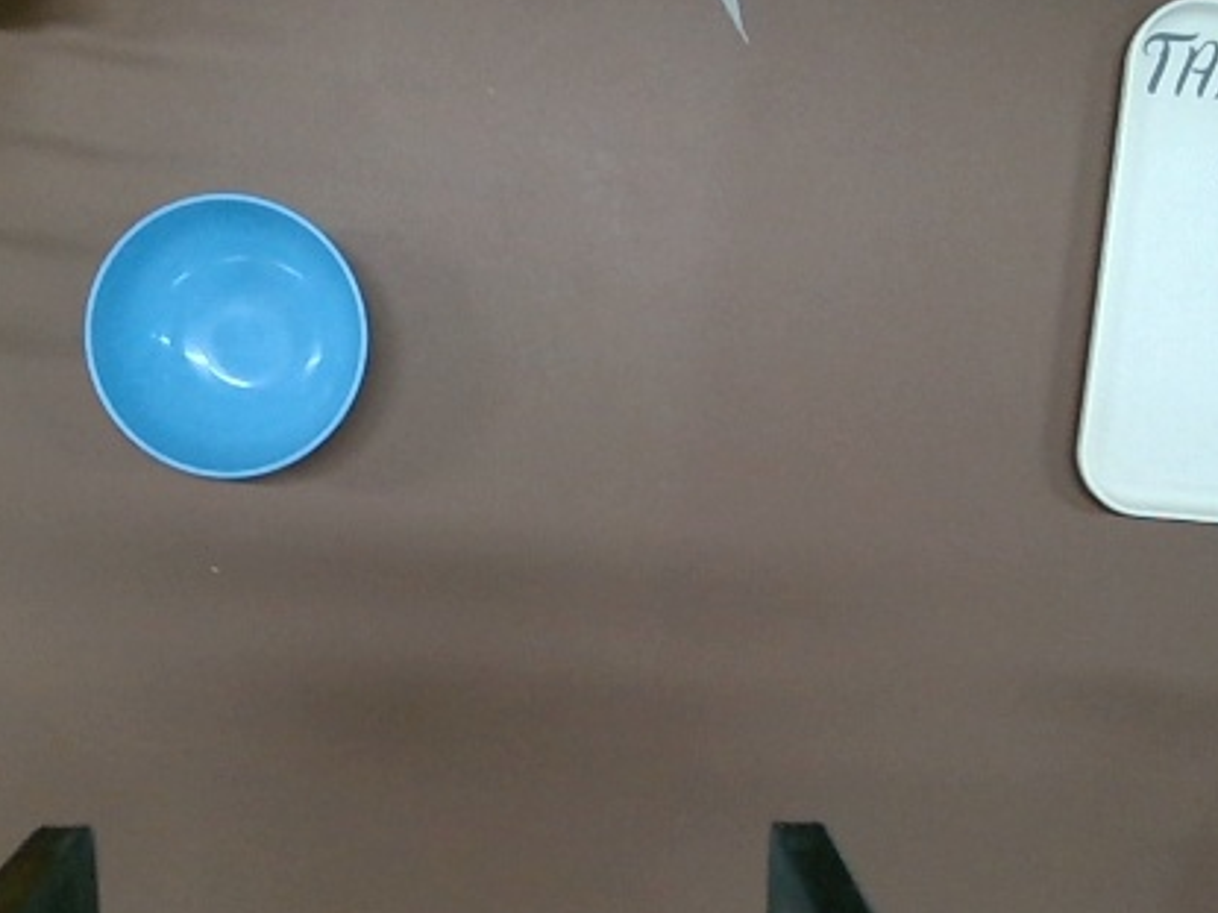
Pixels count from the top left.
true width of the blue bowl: 0.134 m
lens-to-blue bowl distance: 0.572 m
